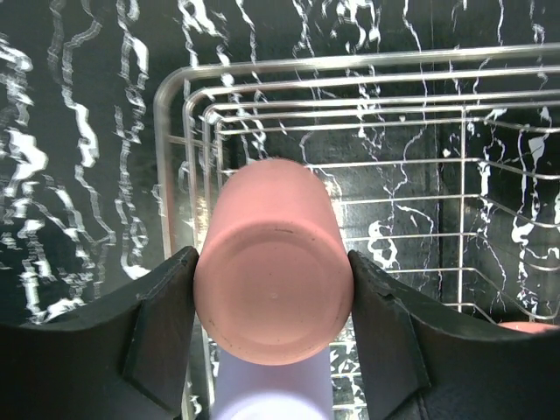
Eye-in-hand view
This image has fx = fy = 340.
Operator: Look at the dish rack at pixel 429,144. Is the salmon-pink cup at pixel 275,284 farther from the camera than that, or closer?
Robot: closer
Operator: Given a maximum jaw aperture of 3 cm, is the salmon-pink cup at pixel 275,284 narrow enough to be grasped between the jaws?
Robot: no
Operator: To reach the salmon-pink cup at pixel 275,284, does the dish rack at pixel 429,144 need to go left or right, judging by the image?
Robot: left
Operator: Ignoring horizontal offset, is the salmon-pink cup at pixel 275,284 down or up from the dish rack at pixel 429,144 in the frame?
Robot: down
